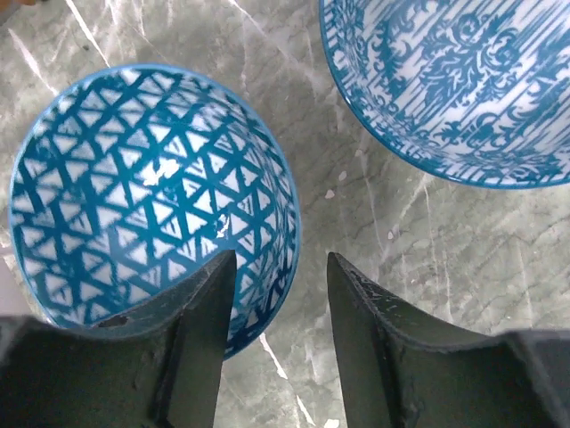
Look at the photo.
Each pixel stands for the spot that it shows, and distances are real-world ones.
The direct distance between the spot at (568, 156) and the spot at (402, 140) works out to 5.2 cm.
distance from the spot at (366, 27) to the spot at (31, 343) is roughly 14.8 cm
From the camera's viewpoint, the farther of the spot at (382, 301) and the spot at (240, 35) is the spot at (240, 35).
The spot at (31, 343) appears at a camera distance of 3.9 cm.
